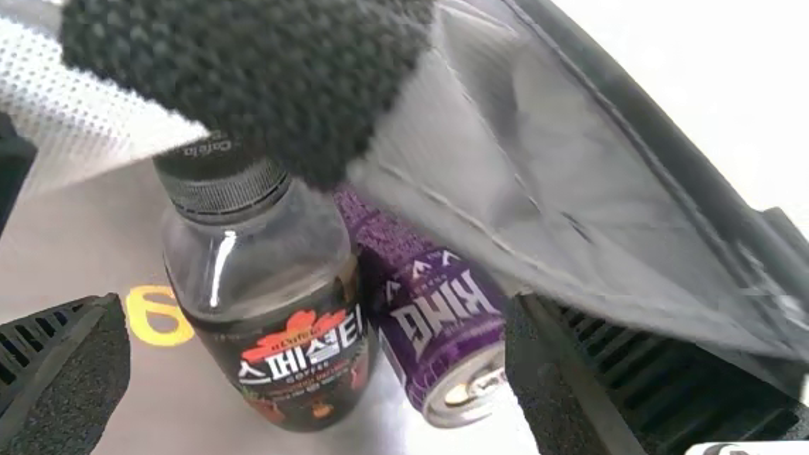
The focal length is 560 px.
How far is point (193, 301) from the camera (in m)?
0.20
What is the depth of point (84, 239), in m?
0.32
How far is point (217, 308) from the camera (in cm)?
19.2
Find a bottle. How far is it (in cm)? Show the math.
Location: (280, 315)
Endpoints: (182, 313), (353, 251)
Size in pixels = √((353 − 182)² + (313 − 251)²) = 182 px
True size ≈ 6.6 cm
Distance from the camera = focal length × true size ÷ size in pixels = 560 × 6.6 ÷ 182 = 20.3 cm
